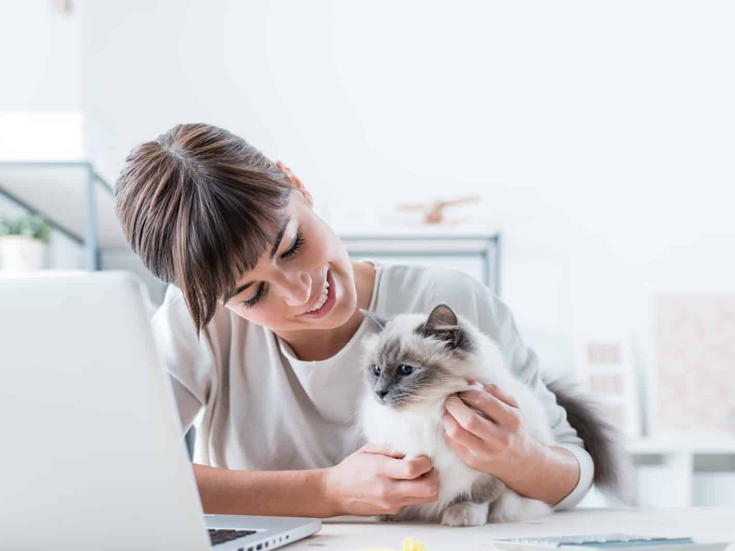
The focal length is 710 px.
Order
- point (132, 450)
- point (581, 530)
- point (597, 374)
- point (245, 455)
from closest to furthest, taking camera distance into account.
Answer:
point (132, 450) < point (581, 530) < point (245, 455) < point (597, 374)

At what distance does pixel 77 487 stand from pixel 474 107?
10.7ft

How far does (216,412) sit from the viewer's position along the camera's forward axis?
4.37 ft

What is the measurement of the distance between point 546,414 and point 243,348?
556 mm

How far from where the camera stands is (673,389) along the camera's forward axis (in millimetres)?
3336

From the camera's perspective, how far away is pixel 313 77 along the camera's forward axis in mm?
3560

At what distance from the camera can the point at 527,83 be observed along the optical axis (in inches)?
141

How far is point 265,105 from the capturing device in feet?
11.5

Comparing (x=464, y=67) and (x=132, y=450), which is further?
(x=464, y=67)

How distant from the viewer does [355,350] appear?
1284 millimetres

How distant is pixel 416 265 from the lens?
145 centimetres

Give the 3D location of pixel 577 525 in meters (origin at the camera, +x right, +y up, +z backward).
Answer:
(0.28, -0.33, -0.95)

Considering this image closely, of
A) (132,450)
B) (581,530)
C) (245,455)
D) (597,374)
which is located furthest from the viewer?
(597,374)

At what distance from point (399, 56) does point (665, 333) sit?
1.87 metres

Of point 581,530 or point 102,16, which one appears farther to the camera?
point 102,16

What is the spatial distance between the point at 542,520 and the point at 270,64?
297cm

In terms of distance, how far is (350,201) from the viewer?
11.5 ft

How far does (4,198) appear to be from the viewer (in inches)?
104

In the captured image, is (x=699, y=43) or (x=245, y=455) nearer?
(x=245, y=455)

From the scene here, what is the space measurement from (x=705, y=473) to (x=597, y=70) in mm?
2024

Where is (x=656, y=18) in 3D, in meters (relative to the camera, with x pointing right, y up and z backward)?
(1.45, 1.29, -3.58)

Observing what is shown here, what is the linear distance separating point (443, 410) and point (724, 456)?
3.06 meters

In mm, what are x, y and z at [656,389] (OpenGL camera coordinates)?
(1351, -532, -3334)
